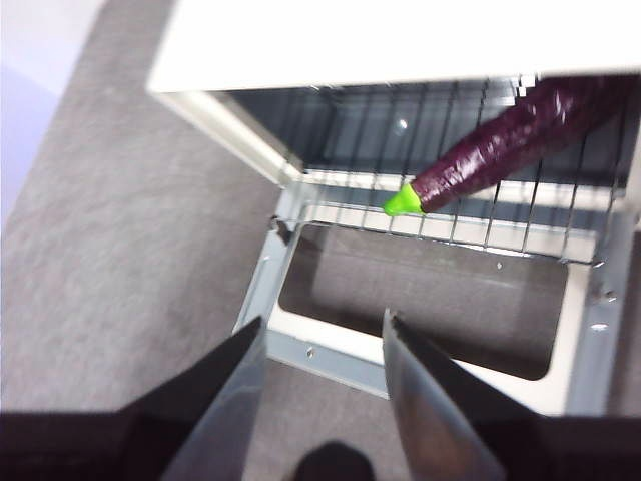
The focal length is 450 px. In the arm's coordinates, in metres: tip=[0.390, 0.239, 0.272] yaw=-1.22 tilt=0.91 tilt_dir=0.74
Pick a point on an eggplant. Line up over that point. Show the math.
Eggplant: pixel (559, 109)
Spot straight below the gripper: (472, 406)
Offset right in the image ~ 0.087 m
Offset up in the image ~ 0.140 m
Image right, in the arm's axes = (cos(yaw), sin(yaw)) = (cos(-1.22), sin(-1.22)) = (0.344, -0.939)
Image up, in the arm's axes = (-sin(yaw), cos(yaw)) = (0.939, 0.344)
Move = offset right * image right + offset up * image up = 0.087 * (0.344, -0.939) + 0.140 * (0.939, 0.344) = (0.161, -0.034) m
Goal = tip + move = (0.390, 0.239) + (0.161, -0.034) = (0.551, 0.205) m
Distance to move = sqrt(0.161**2 + (-0.034)**2) = 0.165 m
Already lined up (within 0.02 m)? 0.165 >= 0.02, so no
